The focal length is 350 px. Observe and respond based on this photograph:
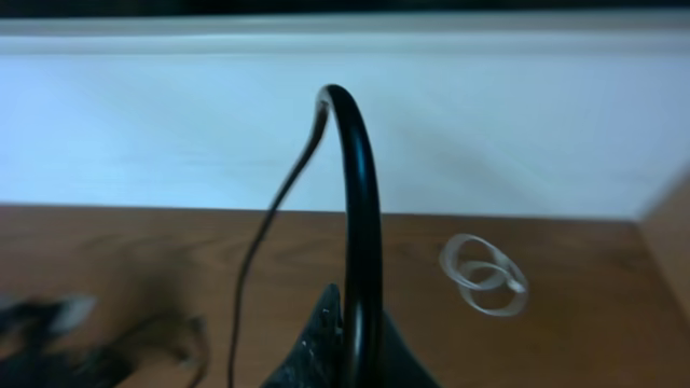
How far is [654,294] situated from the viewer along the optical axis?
0.59 meters

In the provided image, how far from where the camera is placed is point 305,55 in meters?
0.46

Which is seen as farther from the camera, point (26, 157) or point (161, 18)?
point (26, 157)

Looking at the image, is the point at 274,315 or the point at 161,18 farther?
the point at 274,315

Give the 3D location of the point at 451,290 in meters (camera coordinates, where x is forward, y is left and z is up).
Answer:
(0.612, -0.192, -0.172)

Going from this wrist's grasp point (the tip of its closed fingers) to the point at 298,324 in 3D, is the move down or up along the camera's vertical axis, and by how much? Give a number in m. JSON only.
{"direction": "down", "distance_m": 0.187}

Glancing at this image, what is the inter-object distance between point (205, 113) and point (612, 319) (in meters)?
0.73

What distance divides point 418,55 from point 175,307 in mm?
571

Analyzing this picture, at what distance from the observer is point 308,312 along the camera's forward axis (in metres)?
0.60

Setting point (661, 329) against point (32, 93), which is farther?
point (661, 329)

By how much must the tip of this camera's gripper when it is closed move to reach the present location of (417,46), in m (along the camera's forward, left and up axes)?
(0.352, -0.097, 0.222)

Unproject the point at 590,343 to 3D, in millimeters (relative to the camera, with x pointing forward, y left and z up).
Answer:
(548, -393, -239)

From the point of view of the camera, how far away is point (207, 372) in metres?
0.55

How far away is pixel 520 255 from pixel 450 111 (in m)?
0.32

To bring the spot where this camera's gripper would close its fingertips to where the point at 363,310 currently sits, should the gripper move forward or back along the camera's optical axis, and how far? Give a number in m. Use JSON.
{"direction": "back", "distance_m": 0.027}

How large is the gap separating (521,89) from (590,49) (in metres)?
0.09

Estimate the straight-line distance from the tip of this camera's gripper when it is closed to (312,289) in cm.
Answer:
55.0

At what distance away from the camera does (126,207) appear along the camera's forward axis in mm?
755

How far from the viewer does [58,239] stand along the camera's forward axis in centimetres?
71.0

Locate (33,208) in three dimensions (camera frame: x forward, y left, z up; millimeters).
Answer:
(765, 680, -35)

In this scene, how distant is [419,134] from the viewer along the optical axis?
55.3cm

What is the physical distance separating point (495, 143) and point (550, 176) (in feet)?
0.47

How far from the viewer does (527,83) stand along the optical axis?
1.571ft

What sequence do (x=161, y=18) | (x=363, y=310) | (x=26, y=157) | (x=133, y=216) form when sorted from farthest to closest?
(x=133, y=216) > (x=26, y=157) > (x=161, y=18) > (x=363, y=310)

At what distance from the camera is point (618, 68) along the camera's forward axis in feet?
1.50

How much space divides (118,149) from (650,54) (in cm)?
79.6

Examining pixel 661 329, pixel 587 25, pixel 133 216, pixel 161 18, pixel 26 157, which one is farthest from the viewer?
pixel 133 216
